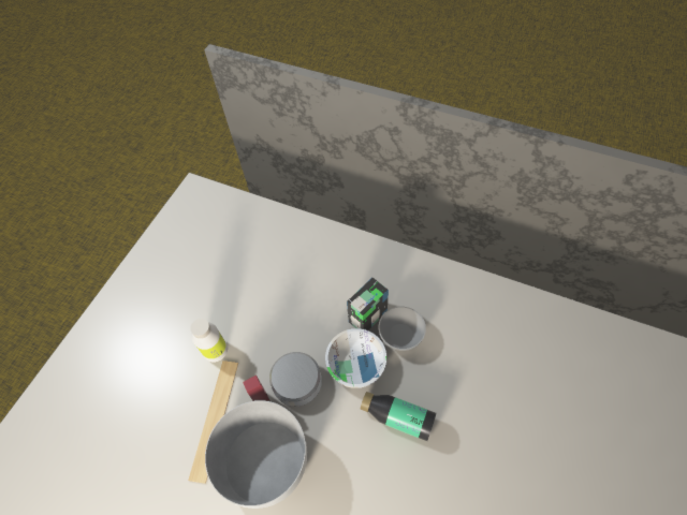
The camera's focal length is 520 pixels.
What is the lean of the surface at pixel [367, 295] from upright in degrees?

90 deg

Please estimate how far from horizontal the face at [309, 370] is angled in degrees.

0 deg

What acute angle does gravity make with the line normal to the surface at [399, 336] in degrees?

0 deg

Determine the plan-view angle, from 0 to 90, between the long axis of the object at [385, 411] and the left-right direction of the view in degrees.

22 deg

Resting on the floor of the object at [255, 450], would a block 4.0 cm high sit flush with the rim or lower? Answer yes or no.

yes

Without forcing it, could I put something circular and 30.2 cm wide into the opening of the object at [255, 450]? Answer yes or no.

no

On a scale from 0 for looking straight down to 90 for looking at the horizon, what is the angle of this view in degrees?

32 deg

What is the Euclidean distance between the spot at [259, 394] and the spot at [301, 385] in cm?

7.0 cm

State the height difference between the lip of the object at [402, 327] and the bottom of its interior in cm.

3.0 cm

